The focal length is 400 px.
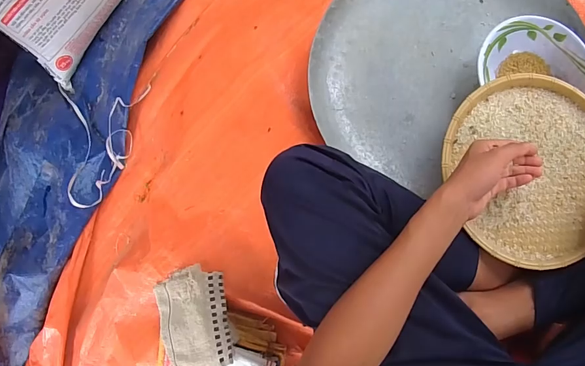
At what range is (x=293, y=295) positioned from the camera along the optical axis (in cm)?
46.6

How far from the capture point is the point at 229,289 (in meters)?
0.668

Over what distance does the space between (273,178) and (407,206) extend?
172mm

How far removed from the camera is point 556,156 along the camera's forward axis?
1.546 ft

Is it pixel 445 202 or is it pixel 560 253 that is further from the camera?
pixel 560 253

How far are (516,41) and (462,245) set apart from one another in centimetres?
35.8

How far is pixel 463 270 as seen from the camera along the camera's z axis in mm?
477

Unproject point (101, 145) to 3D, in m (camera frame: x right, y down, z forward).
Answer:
(-0.461, -0.100, 0.890)

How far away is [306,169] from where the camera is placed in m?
0.471

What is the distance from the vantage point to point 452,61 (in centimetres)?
62.3

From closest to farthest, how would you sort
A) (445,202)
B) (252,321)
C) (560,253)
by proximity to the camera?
1. (445,202)
2. (560,253)
3. (252,321)

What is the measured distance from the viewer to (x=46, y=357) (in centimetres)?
79.7

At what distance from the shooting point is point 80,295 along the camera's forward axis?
85.1 centimetres

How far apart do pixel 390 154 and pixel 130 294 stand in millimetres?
582

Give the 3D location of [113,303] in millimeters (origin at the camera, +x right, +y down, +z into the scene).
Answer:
(-387, 244, 768)

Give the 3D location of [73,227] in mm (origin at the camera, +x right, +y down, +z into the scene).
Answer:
(-508, 88, 826)

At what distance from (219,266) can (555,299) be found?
547mm

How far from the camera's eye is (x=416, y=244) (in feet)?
1.290

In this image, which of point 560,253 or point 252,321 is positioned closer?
point 560,253

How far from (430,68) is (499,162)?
0.931 feet

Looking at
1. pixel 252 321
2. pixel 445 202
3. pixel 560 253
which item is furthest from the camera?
pixel 252 321

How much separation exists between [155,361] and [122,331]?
10.7 centimetres
